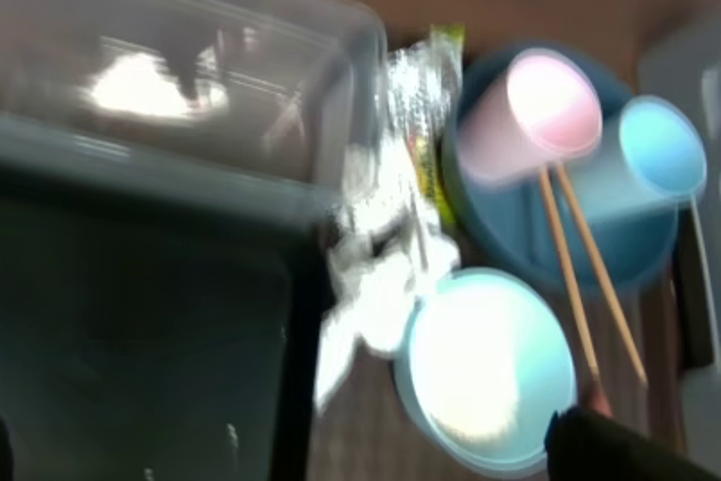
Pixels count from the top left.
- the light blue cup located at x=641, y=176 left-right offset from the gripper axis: right 9.7 in
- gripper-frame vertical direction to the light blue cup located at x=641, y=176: down
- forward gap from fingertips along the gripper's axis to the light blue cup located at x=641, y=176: 11.7 in
